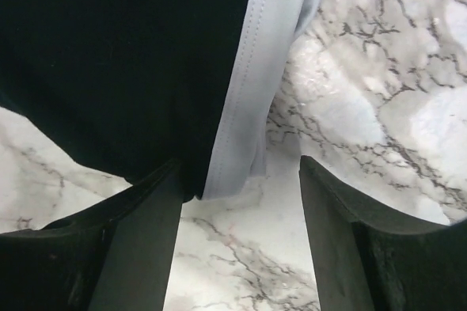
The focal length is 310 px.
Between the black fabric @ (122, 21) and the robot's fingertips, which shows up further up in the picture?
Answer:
The black fabric @ (122, 21).
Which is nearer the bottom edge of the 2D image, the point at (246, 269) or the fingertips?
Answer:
The point at (246, 269).
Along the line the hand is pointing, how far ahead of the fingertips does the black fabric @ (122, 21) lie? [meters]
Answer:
Approx. 0.030 meters.
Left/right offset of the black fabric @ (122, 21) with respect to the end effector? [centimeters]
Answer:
Left by 4.7 centimeters.
